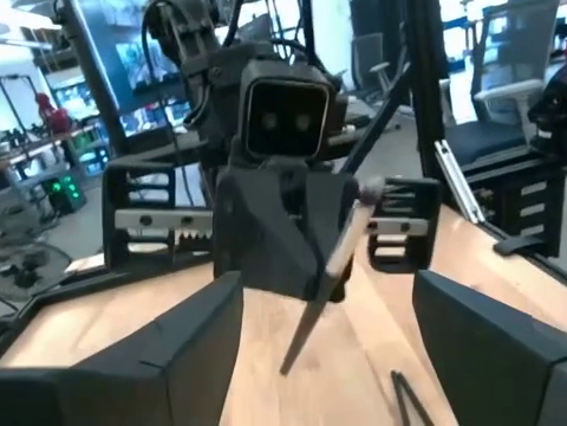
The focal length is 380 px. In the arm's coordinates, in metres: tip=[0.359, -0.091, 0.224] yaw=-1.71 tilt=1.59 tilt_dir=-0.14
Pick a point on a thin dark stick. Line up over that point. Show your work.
Thin dark stick: pixel (324, 284)
Spot straight below the gripper: below the picture
Offset right in the picture ≈ -0.001 m
Offset up in the picture ≈ 0.030 m
Picture right, in the arm's axes = (cos(yaw), sin(yaw)) = (cos(-1.71), sin(-1.71)) = (-0.139, -0.990)
Picture up, in the arm's axes = (-sin(yaw), cos(yaw)) = (0.990, -0.139)
Move = offset right × picture right + offset up × picture up = -0.001 × (-0.139, -0.990) + 0.030 × (0.990, -0.139) = (0.030, -0.003) m
Goal = tip + move = (0.359, -0.091) + (0.030, -0.003) = (0.389, -0.094) m
Distance to move = √(0.030² + (-0.003)²) = 0.030 m
Lined up before the move (within 0.02 m)? 0.030 ≥ 0.02, so no
